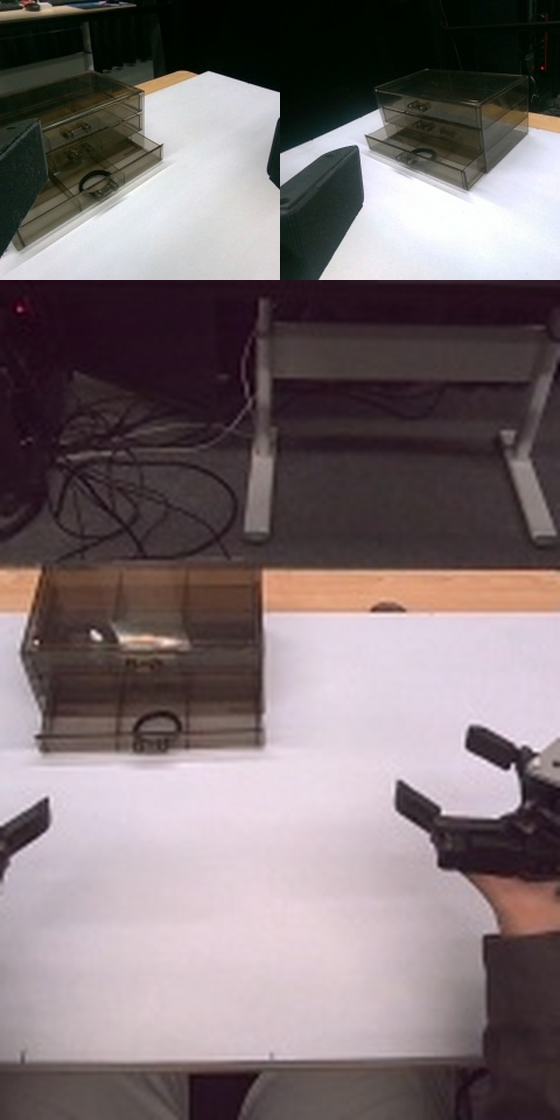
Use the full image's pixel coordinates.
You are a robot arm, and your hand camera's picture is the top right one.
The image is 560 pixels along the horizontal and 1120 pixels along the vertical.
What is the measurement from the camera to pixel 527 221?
10.56 inches

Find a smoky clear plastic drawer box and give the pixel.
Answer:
[457, 117]

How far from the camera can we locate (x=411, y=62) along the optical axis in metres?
1.29

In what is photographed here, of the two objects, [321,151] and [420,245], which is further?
[321,151]

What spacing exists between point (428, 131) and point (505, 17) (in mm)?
1318

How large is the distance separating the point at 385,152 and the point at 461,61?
1186mm

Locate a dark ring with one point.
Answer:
[424,153]

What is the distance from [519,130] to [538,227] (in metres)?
0.18

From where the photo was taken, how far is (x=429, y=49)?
4.522 ft

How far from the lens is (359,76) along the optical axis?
3.602 feet

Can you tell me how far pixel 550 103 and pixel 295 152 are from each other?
1.95 meters

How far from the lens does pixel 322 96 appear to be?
3.293 feet

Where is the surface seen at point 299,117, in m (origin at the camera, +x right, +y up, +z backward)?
(-0.428, 0.082, -0.958)

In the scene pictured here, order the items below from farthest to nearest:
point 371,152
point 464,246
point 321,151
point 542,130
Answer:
point 321,151, point 371,152, point 542,130, point 464,246

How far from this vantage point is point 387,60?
118.8cm

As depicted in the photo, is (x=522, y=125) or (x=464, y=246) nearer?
(x=464, y=246)

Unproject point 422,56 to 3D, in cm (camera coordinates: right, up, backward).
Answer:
(1.9, 44.4, -135.5)

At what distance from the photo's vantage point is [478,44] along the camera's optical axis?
1.49m

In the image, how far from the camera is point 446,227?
285mm
